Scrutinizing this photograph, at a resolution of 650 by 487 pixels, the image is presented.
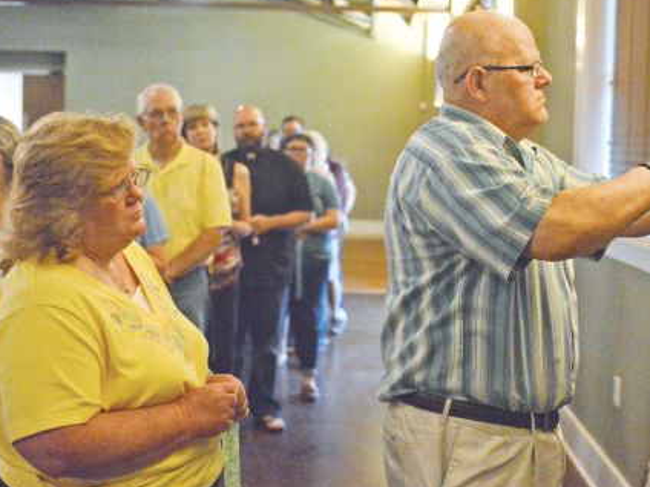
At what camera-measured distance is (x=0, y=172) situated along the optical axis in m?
2.41

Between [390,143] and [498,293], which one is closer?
[498,293]

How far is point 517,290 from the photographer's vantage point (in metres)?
1.86

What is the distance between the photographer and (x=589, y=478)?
4292 mm

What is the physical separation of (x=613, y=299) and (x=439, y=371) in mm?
2320

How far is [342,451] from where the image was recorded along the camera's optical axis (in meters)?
4.93

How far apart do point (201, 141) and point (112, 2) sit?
26.4 feet

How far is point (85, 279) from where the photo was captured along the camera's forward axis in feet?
5.56

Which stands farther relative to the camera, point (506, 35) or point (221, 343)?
point (221, 343)

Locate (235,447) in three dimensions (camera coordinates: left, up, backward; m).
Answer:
(0.17, -0.39, -1.95)

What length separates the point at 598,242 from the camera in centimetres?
165

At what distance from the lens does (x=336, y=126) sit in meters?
15.7

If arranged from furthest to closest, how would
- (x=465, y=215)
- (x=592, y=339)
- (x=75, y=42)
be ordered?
(x=75, y=42), (x=592, y=339), (x=465, y=215)

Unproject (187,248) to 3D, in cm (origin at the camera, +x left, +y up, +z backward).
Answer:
(53, -2, -401)

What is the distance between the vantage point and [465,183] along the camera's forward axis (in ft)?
5.73

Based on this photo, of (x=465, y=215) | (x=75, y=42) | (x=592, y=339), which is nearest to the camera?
(x=465, y=215)

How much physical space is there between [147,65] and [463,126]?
14148 millimetres

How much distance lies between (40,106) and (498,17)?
583 inches

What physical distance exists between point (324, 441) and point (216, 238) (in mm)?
1491

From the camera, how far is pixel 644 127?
3791mm

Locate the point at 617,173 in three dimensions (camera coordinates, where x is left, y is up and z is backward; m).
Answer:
(-1.24, 0.30, -4.28)

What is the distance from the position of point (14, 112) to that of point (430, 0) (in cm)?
690

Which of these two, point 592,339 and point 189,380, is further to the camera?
point 592,339
